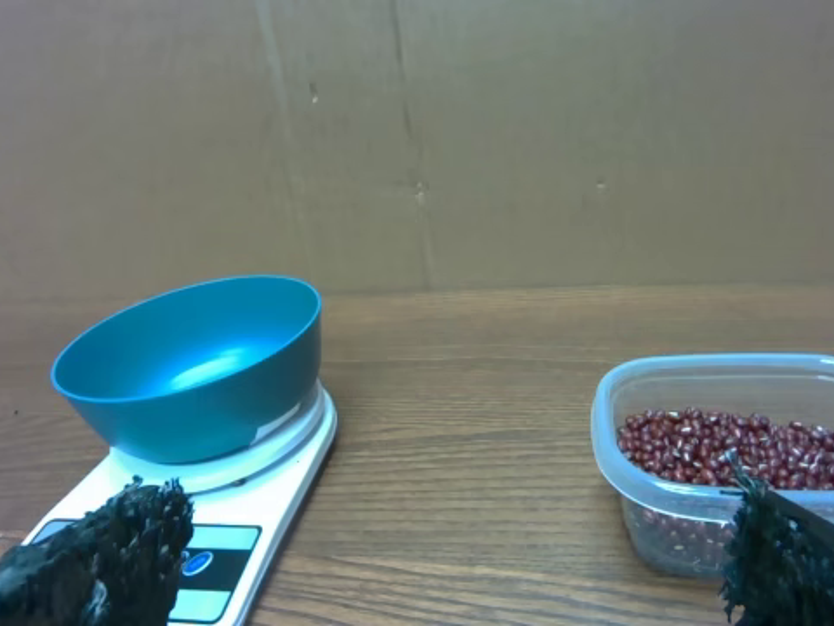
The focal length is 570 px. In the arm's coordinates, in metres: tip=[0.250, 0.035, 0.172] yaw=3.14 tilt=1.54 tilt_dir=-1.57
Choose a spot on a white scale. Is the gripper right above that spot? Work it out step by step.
White scale: pixel (249, 487)
Going straight down, the gripper lands: below the picture
Error right in the picture ≈ -0.150 m
Error up in the picture ≈ 0.188 m
Picture right, in the arm's axes = (cos(yaw), sin(yaw)) = (cos(3.14), sin(3.14)) = (-1.000, 0.002)
Picture up, in the arm's axes = (-sin(yaw), cos(yaw)) = (-0.002, -1.000)
Move = error right × picture right + error up × picture up = -0.150 × (-1.000, 0.002) + 0.188 × (-0.002, -1.000) = (0.150, -0.188) m
New position = tip + move = (0.250, 0.035) + (0.150, -0.188) = (0.400, -0.153) m
Distance to move = √(0.150² + (-0.188)²) = 0.241 m
Lined up (within 0.02 m)? 0.241 ≥ 0.02, so no
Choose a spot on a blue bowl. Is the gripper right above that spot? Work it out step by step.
Blue bowl: pixel (195, 366)
Going straight down, the gripper lands: below the picture
Error right in the picture ≈ -0.227 m
Error up in the picture ≈ 0.301 m
Picture right, in the arm's axes = (cos(yaw), sin(yaw)) = (cos(3.14), sin(3.14)) = (-1.000, 0.002)
Picture up, in the arm's axes = (-sin(yaw), cos(yaw)) = (-0.002, -1.000)
Move = error right × picture right + error up × picture up = -0.227 × (-1.000, 0.002) + 0.301 × (-0.002, -1.000) = (0.226, -0.301) m
New position = tip + move = (0.250, 0.035) + (0.226, -0.301) = (0.476, -0.266) m
Distance to move = √(0.226² + (-0.301)²) = 0.376 m
Lined up (within 0.02 m)? 0.376 ≥ 0.02, so no
